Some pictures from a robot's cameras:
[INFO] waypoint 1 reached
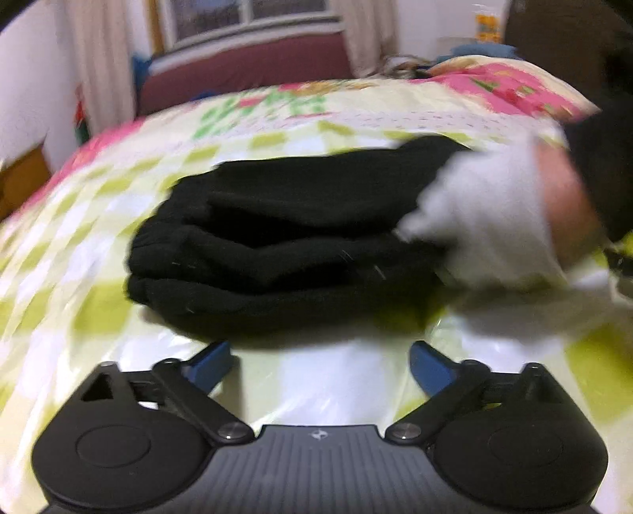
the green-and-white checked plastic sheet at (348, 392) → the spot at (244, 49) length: 86.3 in
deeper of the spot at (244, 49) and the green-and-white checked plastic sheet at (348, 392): the spot at (244, 49)
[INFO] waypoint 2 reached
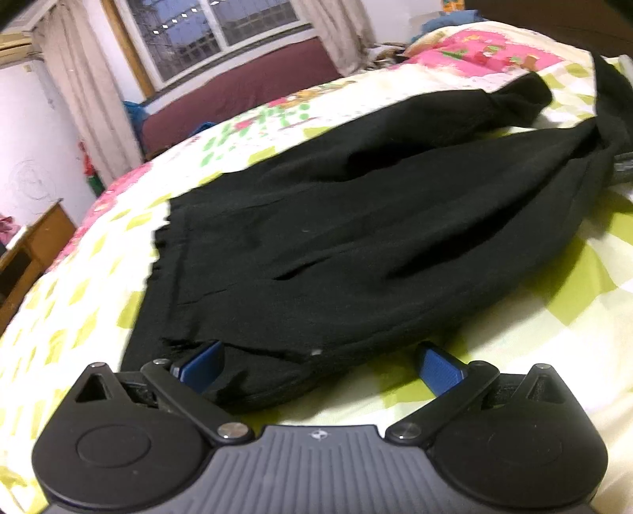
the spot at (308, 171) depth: 12.3 in
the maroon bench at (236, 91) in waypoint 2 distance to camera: 68.7 in
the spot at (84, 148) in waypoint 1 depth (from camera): 30.9 in
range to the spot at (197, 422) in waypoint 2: 2.5 in
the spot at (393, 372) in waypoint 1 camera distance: 5.2 in
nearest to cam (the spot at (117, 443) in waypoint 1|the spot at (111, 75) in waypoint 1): the spot at (117, 443) in waypoint 1
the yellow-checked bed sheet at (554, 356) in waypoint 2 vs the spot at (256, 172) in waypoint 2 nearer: the yellow-checked bed sheet at (554, 356) in waypoint 2
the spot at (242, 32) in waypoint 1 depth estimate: 60.2 in
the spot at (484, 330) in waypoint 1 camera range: 5.6 in
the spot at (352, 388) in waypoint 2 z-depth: 5.6 in
